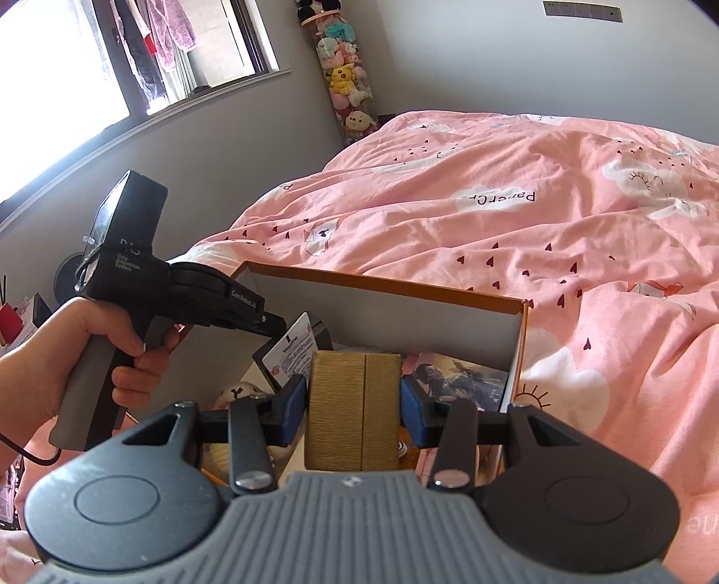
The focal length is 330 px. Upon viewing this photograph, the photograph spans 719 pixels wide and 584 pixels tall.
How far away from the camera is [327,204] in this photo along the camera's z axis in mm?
656

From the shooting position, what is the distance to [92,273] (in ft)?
0.501

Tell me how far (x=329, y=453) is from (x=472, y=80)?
82.31 inches

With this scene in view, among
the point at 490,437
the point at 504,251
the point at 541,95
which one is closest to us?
the point at 490,437

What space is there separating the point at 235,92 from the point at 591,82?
189.3 centimetres

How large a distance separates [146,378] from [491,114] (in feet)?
4.155

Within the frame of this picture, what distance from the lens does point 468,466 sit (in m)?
0.060

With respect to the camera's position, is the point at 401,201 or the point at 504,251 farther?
the point at 401,201

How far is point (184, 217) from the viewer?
1.400 meters

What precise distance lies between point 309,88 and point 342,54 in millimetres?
308

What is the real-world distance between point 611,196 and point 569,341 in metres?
0.349

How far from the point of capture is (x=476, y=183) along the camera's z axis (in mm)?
588

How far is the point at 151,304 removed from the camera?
0.190 metres

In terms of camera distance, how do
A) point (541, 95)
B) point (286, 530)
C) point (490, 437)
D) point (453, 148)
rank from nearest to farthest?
1. point (286, 530)
2. point (490, 437)
3. point (453, 148)
4. point (541, 95)

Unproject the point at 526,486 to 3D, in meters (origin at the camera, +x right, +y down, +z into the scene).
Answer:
(0.032, 0.034, 0.050)

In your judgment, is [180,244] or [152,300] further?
[180,244]

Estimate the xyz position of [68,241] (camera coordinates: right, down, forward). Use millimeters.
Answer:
(-1132, -244, 955)

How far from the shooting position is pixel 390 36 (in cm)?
158.7

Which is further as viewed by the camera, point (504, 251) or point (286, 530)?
point (504, 251)

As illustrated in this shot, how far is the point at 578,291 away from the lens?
1.084ft

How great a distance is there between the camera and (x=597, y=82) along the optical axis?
1.127 m

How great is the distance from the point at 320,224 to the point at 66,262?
3.477 ft

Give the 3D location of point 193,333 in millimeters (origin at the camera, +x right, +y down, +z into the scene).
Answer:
(-162, 31, 311)
